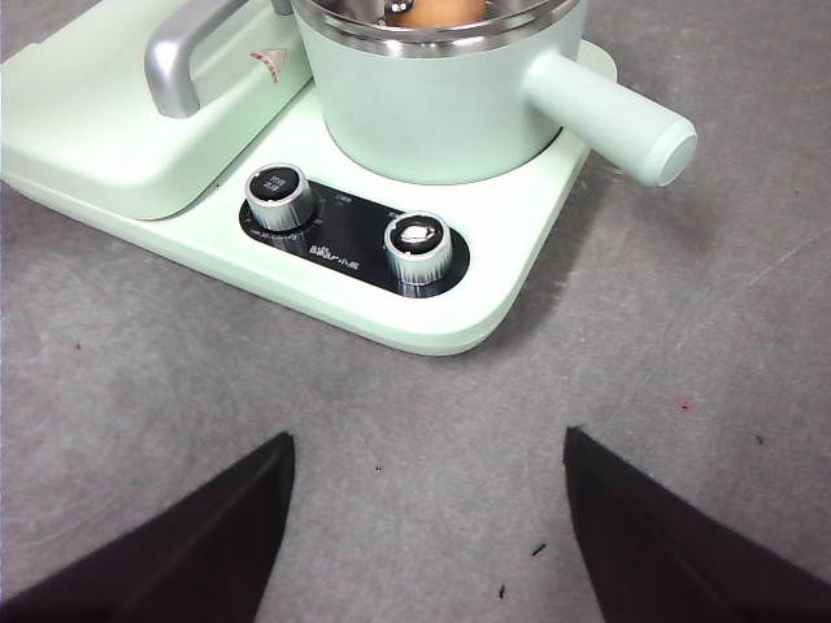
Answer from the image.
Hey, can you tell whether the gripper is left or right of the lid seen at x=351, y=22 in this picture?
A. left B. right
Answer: B. right
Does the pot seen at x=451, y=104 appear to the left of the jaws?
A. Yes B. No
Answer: B. No
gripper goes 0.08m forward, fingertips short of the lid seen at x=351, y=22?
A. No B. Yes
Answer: B. Yes
